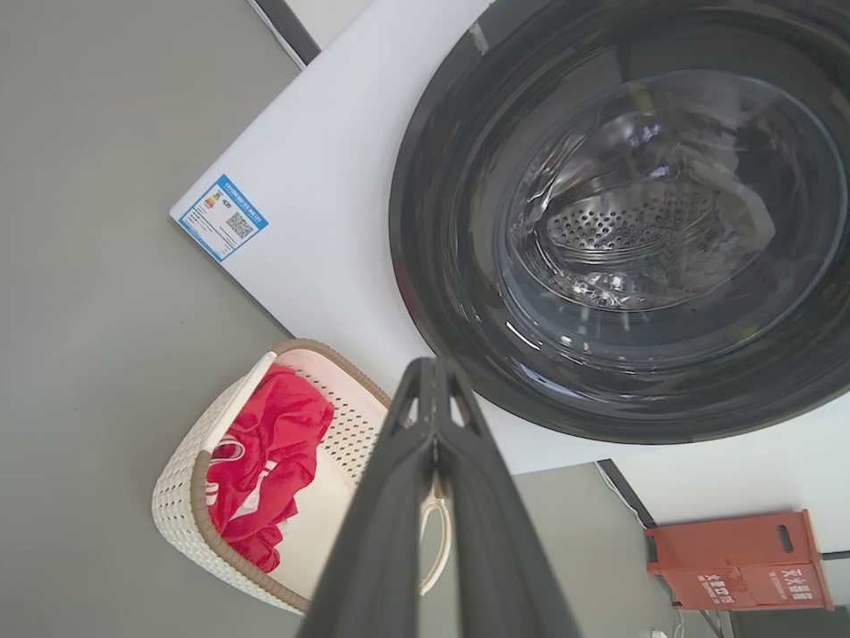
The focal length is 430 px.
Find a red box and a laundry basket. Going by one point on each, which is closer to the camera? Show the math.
Red box: pixel (738, 562), depth ≈ 120.6 cm
Laundry basket: pixel (181, 500), depth ≈ 35.7 cm
Depths: 35.7 < 120.6
Closer: laundry basket
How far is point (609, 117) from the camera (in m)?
0.361
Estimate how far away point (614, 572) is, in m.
1.164
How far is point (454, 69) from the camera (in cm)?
33.3
